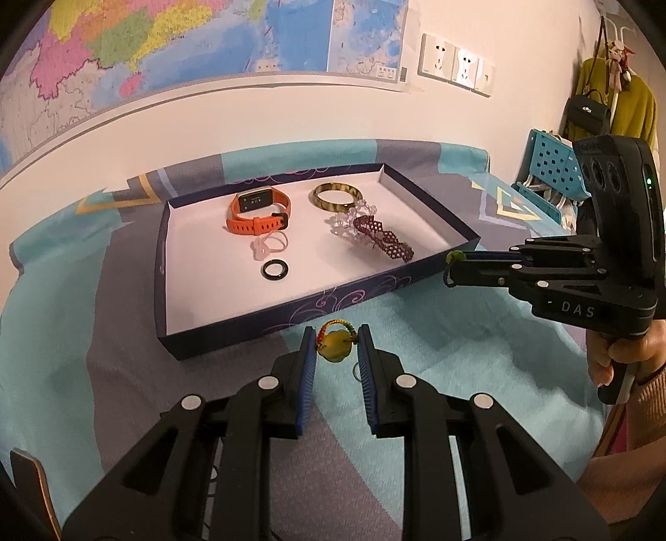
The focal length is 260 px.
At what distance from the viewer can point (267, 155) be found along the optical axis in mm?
333

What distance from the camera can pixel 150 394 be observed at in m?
0.12

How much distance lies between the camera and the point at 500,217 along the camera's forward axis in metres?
0.34

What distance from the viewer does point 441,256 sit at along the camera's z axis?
0.22 metres

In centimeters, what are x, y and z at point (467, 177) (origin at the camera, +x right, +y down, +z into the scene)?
(26.8, -18.5, 44.7)

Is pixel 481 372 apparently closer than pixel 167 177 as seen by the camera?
Yes

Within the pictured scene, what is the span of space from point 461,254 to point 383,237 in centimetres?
10.5

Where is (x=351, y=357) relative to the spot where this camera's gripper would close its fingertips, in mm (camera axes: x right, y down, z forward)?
(11, 27, 40)

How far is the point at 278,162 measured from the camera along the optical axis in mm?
343

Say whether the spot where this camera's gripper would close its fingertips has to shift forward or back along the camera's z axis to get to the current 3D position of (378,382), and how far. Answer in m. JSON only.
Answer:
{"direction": "back", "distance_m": 0.050}

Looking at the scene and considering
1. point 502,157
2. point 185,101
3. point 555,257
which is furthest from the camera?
point 502,157

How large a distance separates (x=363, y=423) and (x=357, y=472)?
1.30 inches

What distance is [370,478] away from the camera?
0.11 meters

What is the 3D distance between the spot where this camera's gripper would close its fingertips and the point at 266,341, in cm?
6.6

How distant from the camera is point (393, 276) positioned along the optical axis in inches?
7.79

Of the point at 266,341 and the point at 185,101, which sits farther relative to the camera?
the point at 185,101

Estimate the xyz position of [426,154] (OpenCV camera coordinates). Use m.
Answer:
(0.185, -0.232, 0.460)

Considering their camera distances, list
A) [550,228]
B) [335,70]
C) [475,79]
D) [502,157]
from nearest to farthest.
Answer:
[335,70] → [550,228] → [475,79] → [502,157]

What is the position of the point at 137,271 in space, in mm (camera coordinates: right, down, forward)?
(-197, 3, 199)

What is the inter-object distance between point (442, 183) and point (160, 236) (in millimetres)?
417

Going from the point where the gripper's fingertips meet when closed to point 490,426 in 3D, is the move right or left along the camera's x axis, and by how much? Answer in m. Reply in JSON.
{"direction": "right", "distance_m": 0.045}

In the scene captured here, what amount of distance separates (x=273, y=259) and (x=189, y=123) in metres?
0.23

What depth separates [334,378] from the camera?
158mm

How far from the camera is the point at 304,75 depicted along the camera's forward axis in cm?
28.9

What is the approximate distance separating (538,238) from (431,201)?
0.15 m

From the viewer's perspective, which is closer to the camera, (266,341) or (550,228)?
(266,341)

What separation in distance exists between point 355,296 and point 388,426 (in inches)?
5.12
